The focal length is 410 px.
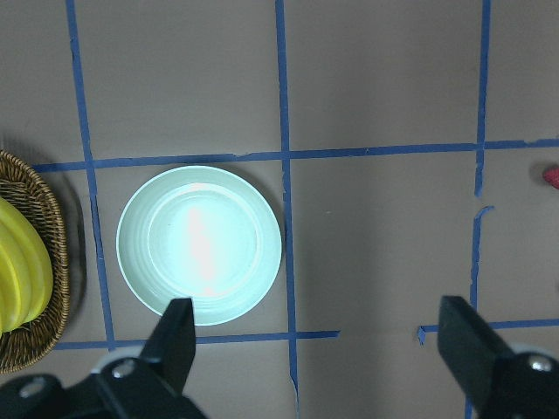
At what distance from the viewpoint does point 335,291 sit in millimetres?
526

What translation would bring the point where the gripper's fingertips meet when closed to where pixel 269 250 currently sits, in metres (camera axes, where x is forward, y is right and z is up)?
(0.345, -0.033, -0.014)

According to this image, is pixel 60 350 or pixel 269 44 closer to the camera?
pixel 269 44

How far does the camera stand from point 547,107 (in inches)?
19.49

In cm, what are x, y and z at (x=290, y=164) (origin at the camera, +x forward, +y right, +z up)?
(49.9, 0.5, 5.3)

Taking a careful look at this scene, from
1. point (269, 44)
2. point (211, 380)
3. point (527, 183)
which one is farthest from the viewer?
point (211, 380)

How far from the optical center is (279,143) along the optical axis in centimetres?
49.5

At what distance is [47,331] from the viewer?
500mm

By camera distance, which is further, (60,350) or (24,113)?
(60,350)

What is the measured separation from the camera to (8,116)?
485 mm

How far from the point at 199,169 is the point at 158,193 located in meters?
0.059

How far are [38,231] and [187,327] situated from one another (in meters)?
0.445

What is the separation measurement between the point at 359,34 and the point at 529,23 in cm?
20.2

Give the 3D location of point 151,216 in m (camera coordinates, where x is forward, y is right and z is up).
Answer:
(0.499, -0.165, -0.011)

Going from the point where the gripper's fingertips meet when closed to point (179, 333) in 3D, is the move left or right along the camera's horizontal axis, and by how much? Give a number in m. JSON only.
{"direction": "left", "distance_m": 0.044}

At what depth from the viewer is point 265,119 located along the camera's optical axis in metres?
0.490

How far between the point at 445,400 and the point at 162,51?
578 mm

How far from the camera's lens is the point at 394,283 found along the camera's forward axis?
526 millimetres

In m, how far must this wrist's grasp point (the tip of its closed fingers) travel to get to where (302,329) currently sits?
0.394

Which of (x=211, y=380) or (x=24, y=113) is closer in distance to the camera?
(x=24, y=113)

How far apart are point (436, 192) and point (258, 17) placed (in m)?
0.300

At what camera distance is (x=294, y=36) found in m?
0.475

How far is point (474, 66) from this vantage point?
48.5cm

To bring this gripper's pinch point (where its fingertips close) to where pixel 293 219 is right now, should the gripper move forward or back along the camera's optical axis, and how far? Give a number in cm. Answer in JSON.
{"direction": "forward", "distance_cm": 35.1}

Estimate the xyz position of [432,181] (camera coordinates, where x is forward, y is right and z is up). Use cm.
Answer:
(50.5, 18.1, 3.3)

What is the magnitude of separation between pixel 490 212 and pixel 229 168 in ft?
1.087

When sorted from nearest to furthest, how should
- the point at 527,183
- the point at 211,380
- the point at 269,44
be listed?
the point at 269,44
the point at 527,183
the point at 211,380
